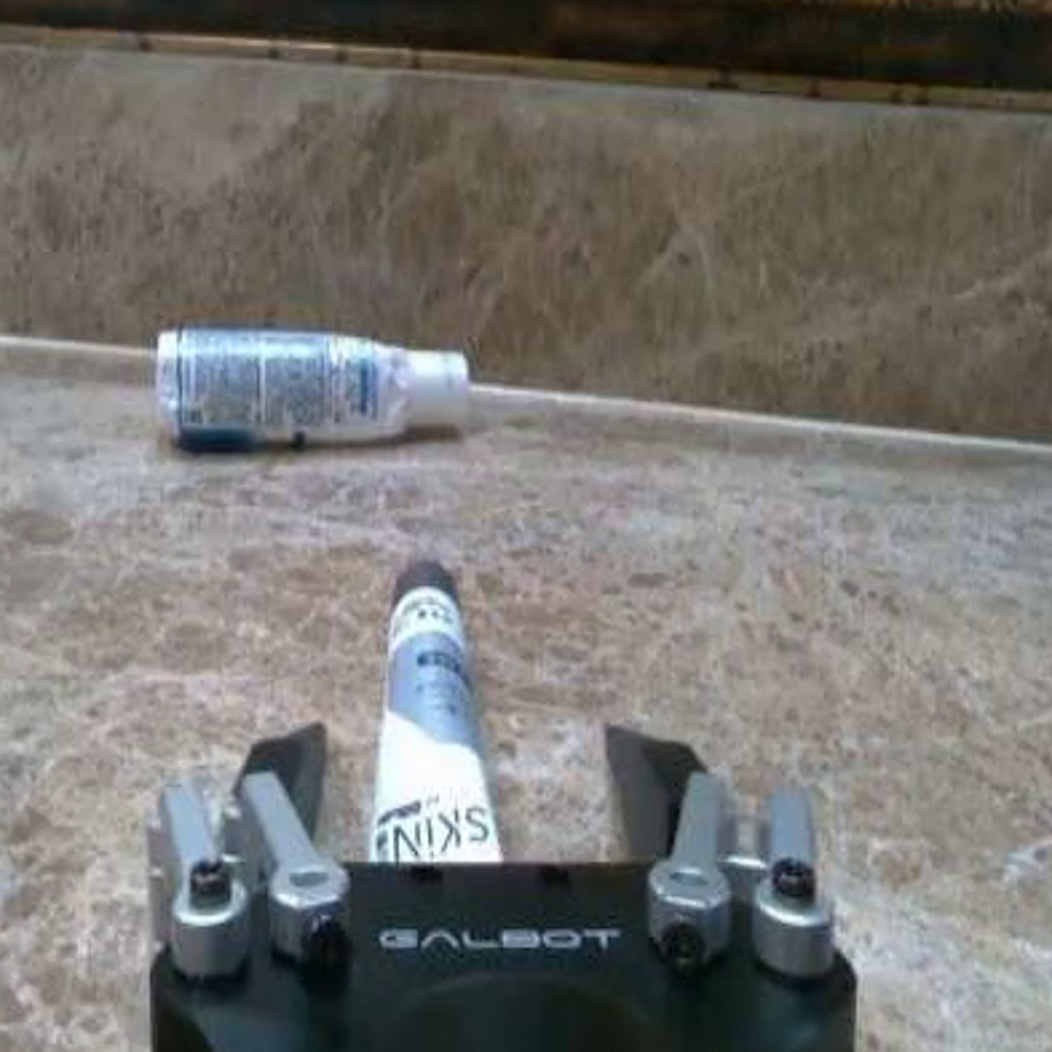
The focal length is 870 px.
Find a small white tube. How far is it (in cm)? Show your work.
Position in the image: (236, 392)
Endpoints: (159, 389), (469, 389)
Size in the image = 469 − 159 = 310 px
True size ≈ 14.1 cm
Depth = focal length × true size / size in the image = 870 × 14.1 / 310 = 39.6 cm
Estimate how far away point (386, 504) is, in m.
0.357
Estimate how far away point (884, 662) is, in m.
0.278
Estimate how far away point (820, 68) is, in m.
0.417
